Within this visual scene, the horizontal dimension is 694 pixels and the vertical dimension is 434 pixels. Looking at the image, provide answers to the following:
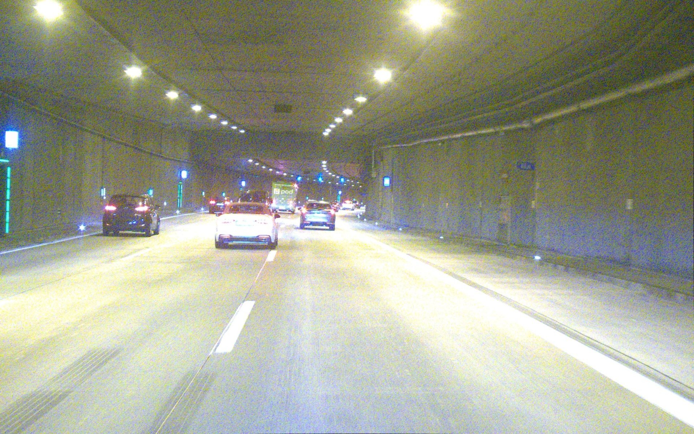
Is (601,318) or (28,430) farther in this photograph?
(601,318)

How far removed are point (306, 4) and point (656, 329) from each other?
10.1 meters

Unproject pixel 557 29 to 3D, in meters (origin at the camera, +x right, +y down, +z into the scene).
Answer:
(4.07, -3.48, 23.68)

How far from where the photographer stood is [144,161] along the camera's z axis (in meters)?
71.1

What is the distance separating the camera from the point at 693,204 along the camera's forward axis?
2167 centimetres

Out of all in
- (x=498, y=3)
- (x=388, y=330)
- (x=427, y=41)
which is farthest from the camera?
(x=427, y=41)

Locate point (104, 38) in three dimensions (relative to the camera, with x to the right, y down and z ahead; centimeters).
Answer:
(-541, -390, 2793)

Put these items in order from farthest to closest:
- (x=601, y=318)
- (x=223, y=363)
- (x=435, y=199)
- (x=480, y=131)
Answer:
1. (x=435, y=199)
2. (x=480, y=131)
3. (x=601, y=318)
4. (x=223, y=363)

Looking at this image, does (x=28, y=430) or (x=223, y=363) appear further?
(x=223, y=363)

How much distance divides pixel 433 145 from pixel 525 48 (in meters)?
40.2

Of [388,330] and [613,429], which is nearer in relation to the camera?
[613,429]

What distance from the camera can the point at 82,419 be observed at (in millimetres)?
8713

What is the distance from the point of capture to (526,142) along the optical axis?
38.4 meters

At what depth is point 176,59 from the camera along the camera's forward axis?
31.7 m

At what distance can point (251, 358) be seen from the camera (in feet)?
39.6

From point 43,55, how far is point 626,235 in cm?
1547

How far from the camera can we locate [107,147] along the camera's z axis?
57705 mm

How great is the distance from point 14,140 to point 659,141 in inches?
886

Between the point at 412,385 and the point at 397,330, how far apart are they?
439 cm

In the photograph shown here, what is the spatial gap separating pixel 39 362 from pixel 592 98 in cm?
2010

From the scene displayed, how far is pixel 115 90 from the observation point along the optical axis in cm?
4644

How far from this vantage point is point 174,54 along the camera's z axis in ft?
101

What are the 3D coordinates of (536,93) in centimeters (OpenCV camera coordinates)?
(574, -353, 3709)
